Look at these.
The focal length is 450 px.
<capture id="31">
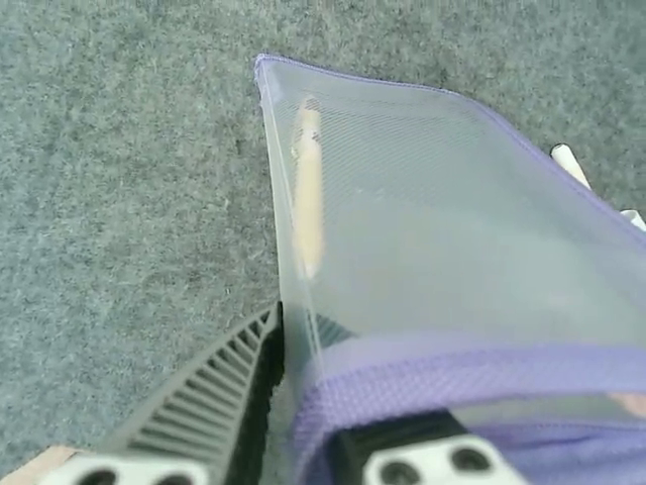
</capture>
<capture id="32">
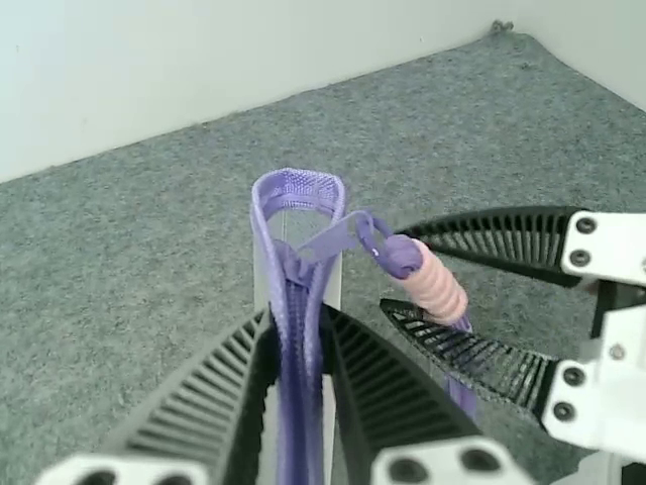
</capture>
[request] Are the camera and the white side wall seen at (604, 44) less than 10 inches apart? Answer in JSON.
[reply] {"value": false}
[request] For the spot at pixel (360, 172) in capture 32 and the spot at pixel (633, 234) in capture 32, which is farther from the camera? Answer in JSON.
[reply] {"value": "spot at pixel (360, 172) in capture 32"}
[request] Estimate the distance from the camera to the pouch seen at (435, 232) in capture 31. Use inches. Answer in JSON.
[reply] {"value_in": 8.7}
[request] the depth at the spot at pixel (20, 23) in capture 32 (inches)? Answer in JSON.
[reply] {"value_in": 16.0}
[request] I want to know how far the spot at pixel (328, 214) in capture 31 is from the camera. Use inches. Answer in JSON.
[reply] {"value_in": 8.2}
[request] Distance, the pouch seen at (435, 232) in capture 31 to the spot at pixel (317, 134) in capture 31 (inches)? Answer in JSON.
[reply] {"value_in": 3.1}
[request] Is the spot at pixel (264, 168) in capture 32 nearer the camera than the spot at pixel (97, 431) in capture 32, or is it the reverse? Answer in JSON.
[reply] {"value": "spot at pixel (97, 431) in capture 32"}
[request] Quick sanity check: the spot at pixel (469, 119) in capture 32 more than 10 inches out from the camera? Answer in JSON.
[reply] {"value": true}
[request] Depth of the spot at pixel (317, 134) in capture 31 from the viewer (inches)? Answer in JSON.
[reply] {"value_in": 9.3}
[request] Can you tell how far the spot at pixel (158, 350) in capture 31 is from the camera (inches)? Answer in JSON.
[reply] {"value_in": 9.8}
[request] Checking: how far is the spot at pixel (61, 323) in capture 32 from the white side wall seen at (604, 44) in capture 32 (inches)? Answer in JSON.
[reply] {"value_in": 30.0}
